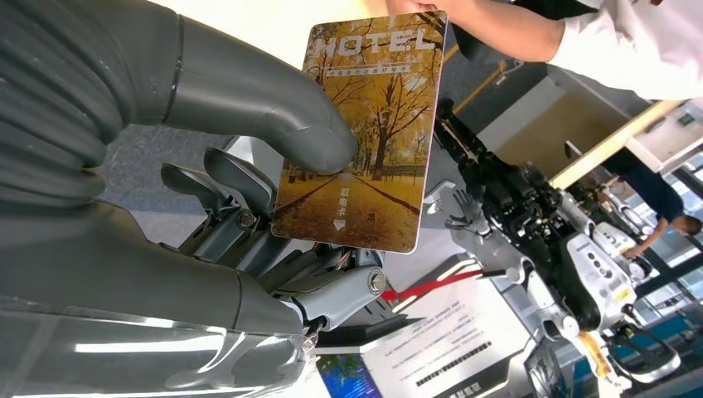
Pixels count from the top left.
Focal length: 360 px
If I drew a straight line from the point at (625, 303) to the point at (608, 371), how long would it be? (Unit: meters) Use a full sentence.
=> The distance of the point at (625, 303) from the point at (608, 371) is about 0.32 metres.
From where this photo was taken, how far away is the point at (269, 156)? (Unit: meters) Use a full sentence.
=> The point at (269, 156) sits 1.53 metres from the camera.
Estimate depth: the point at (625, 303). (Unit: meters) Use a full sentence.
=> In camera coordinates, the point at (625, 303) has a depth of 1.59 metres.
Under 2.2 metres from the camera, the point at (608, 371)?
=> yes
